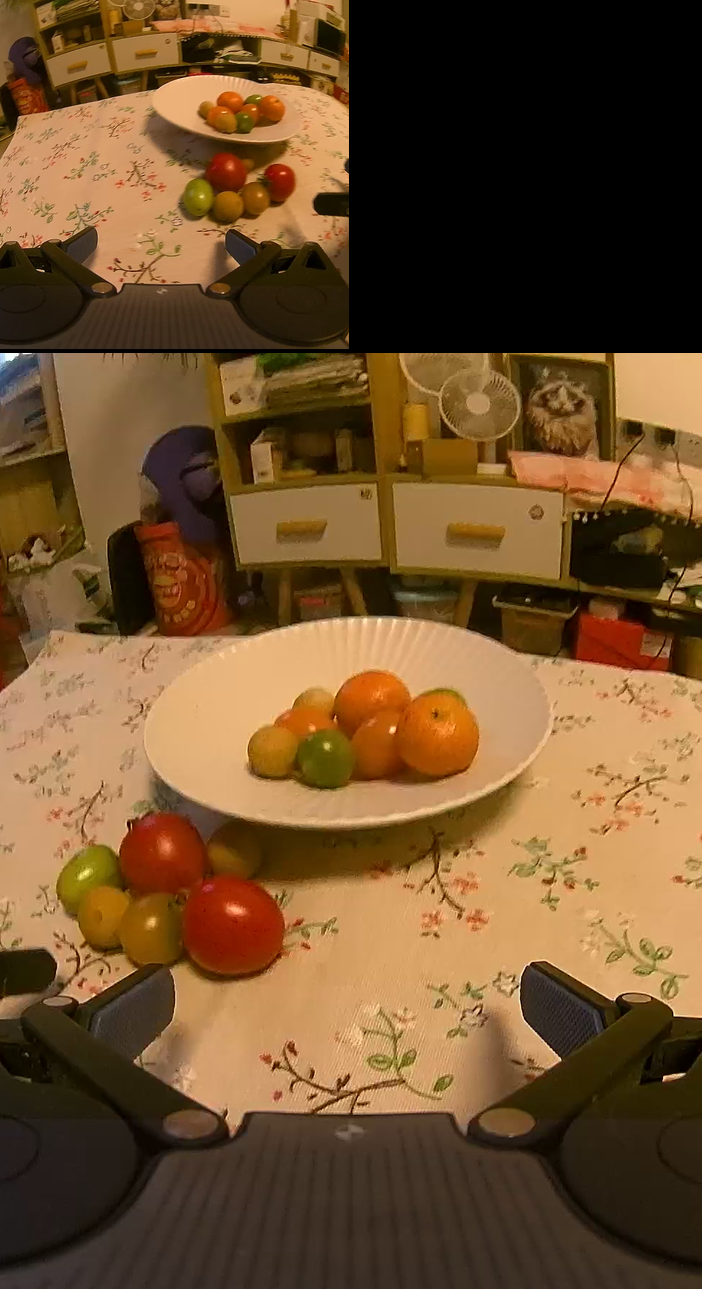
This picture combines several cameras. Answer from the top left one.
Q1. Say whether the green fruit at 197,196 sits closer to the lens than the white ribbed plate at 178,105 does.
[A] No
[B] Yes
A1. [B] Yes

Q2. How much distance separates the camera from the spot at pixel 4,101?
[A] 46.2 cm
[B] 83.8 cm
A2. [B] 83.8 cm

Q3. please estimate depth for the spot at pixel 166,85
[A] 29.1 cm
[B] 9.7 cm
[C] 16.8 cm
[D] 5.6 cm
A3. [A] 29.1 cm

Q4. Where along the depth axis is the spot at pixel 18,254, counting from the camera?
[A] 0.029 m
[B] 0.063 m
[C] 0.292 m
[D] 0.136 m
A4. [B] 0.063 m

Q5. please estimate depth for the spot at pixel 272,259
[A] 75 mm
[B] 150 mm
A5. [A] 75 mm

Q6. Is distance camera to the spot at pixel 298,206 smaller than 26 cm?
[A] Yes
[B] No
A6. [A] Yes

